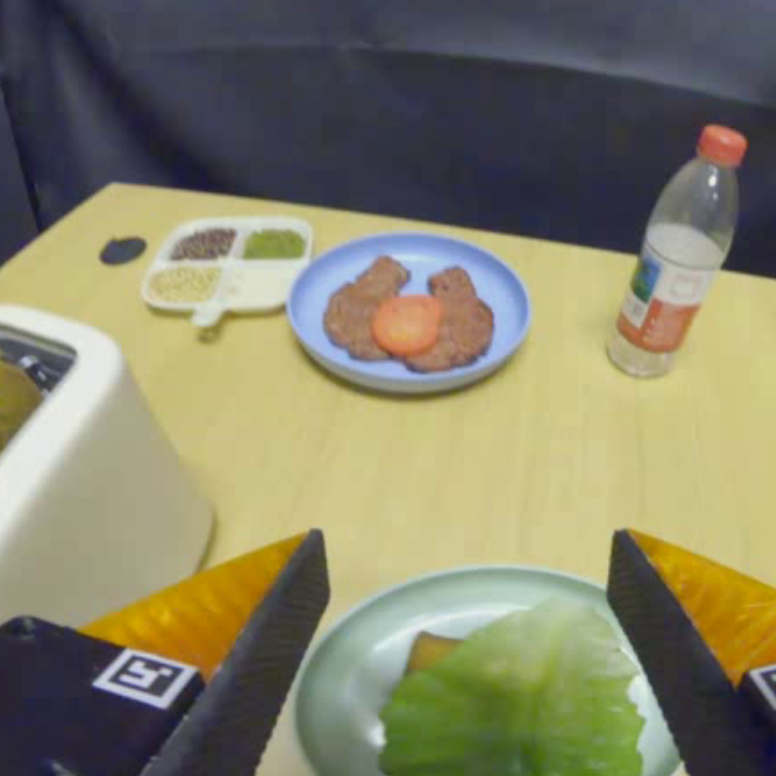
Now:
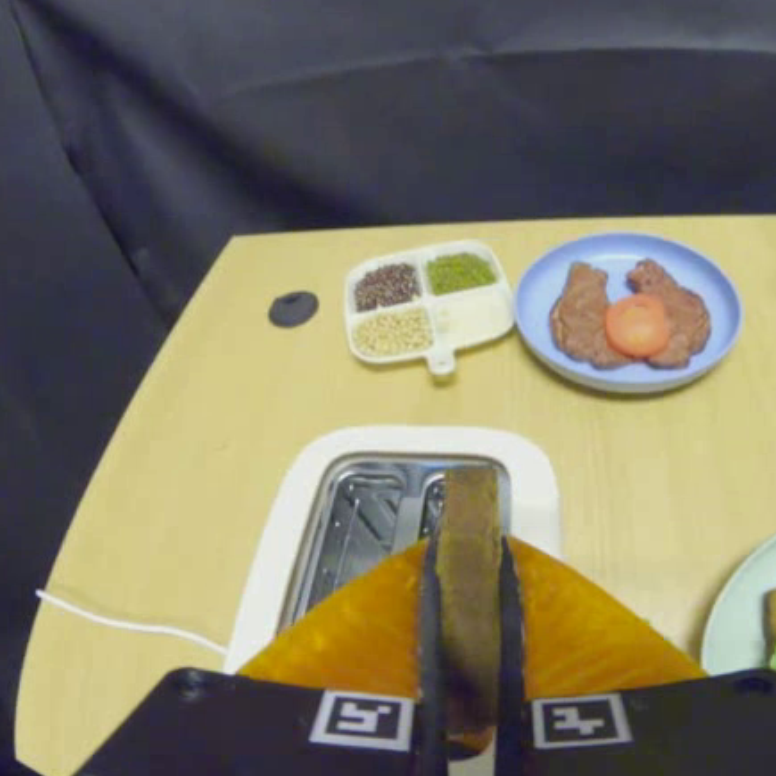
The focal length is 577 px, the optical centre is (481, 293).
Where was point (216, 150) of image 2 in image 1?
[122, 104]
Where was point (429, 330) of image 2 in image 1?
[215, 288]
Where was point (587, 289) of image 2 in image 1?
[380, 282]
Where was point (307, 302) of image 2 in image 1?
[136, 247]
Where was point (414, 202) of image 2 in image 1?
[282, 181]
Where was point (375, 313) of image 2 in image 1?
[179, 264]
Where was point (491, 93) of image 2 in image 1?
[372, 88]
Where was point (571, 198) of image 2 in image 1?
[433, 206]
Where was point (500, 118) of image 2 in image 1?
[376, 114]
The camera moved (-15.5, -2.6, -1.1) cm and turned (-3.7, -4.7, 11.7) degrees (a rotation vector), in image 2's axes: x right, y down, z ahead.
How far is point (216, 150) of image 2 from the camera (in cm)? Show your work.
In image 1: (122, 104)
Lens distortion: too large to triangulate
Estimated depth: about 68.9 cm
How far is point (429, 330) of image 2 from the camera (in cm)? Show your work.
In image 1: (215, 288)
Lens distortion: too large to triangulate
Estimated depth: about 50.4 cm
